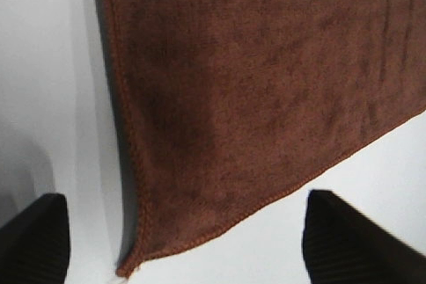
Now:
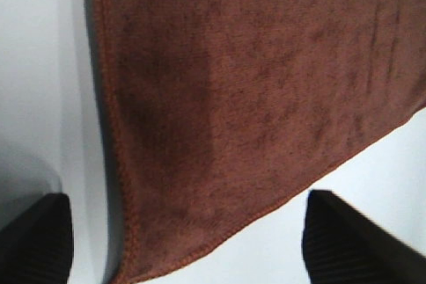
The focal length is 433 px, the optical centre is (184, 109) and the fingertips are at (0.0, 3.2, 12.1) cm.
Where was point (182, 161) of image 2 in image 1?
[192, 143]
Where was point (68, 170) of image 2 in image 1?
[83, 150]
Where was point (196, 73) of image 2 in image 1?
[204, 59]
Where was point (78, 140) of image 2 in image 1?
[92, 122]
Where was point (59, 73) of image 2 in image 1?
[72, 59]
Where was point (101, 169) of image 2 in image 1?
[115, 150]
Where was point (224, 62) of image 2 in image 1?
[232, 49]
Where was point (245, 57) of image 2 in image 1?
[252, 44]
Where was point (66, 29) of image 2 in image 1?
[78, 16]
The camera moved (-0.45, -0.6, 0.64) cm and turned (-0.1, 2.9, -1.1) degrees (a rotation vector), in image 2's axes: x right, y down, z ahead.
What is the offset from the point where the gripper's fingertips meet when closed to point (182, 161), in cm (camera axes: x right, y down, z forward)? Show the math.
In image 1: (192, 143)
Lens distortion: small
With the camera's turn undone = (192, 143) rotated by (0.1, -2.9, 1.1) degrees = (169, 142)
Parallax in y = 142 - 161 = -19 px
Pixels from centre = 142 - 109 = 33 px
Depth = (focal length * move down - pixels from centre * move ahead) / parallax = (433 * (-0.6) - 33 * 0.64) / (-19) = (-259.8 - 21.12) / (-19) = -280.92 / (-19) = 14.8 cm
Right of the camera = (x - centre x) * depth / focal length = (182 - 184) * 14.8 / 433 = -0.1 cm
Down from the camera = (y - centre y) * depth / focal length = (161 - 109) * 14.8 / 433 = 1.8 cm
Offset = (right, down, depth) - fingertips = (-0.1, 1.8, 14.8) - (0.0, 3.2, 12.1) = (-0.1, -1.4, 2.7) cm
Between the fingers? no
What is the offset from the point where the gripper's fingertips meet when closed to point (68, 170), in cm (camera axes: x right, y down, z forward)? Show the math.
In image 1: (83, 150)
Lens distortion: small
With the camera's turn undone = (83, 150) rotated by (0.1, -2.9, 1.1) degrees = (59, 148)
Parallax in y = 148 - 170 = -22 px
Pixels from centre = 148 - 109 = 39 px
Depth = (focal length * move down - pixels from centre * move ahead) / parallax = (433 * (-0.6) - 39 * 0.64) / (-22) = (-259.8 - 24.96) / (-22) = -284.76 / (-22) = 12.9 cm
Right of the camera = (x - centre x) * depth / focal length = (68 - 184) * 12.9 / 433 = -3.5 cm
Down from the camera = (y - centre y) * depth / focal length = (170 - 109) * 12.9 / 433 = 1.8 cm
Offset = (right, down, depth) - fingertips = (-3.5, 1.8, 12.9) - (0.0, 3.2, 12.1) = (-3.5, -1.4, 0.8) cm
Between the fingers? maybe
